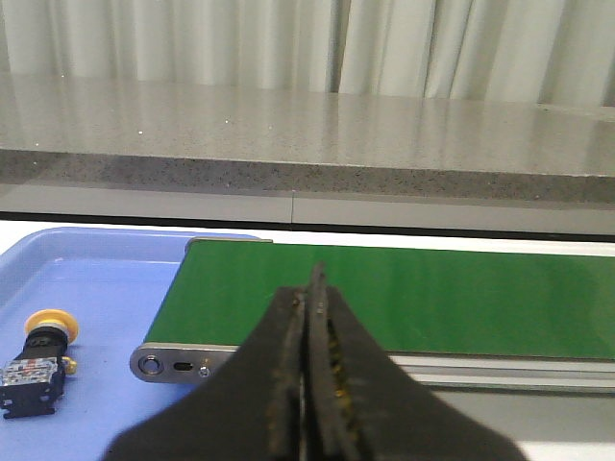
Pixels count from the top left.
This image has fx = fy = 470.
What's the spatial distance between pixel (177, 252) and pixel (286, 409) (millimeters)? -> about 479 millimetres
For this image, is pixel (202, 310) less than 500 millimetres away from the camera? Yes or no? -> yes
Find the distance between pixel (94, 161) and the camera. I need it in millimeters. -> about 578 millimetres
